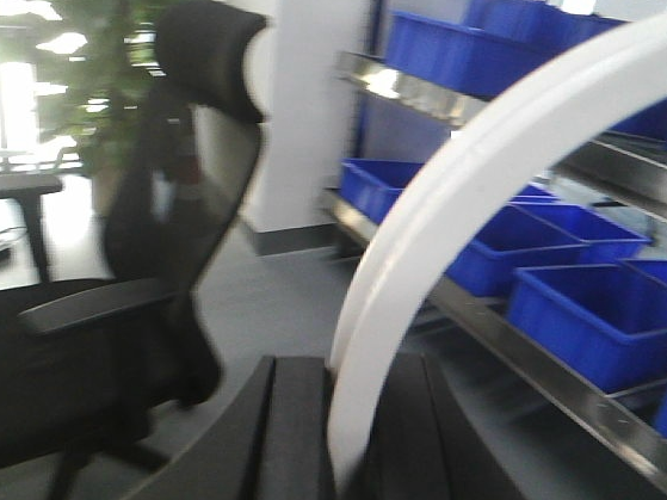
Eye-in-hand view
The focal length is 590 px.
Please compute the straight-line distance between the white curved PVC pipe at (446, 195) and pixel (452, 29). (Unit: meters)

1.64

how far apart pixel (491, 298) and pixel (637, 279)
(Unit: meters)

0.45

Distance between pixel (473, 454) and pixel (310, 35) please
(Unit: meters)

2.11

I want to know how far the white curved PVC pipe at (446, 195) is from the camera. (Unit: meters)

0.08

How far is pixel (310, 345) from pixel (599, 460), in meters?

0.90

